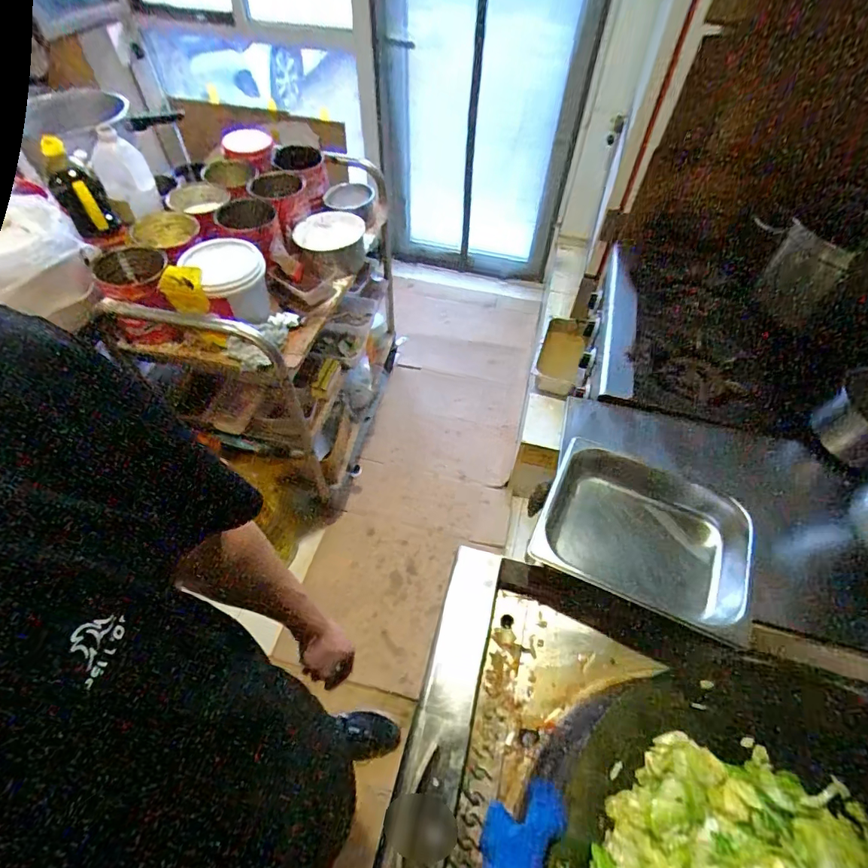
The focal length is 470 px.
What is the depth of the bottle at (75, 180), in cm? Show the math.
Opposite edges: (41, 136), (112, 235)
Real size ≈ 23.6 cm
Size in the image = √((112 − 41)² + (235 − 136)²) = 122 px
Depth = focal length × real size / size in the image = 470 × 23.6 / 122 = 90.9 cm
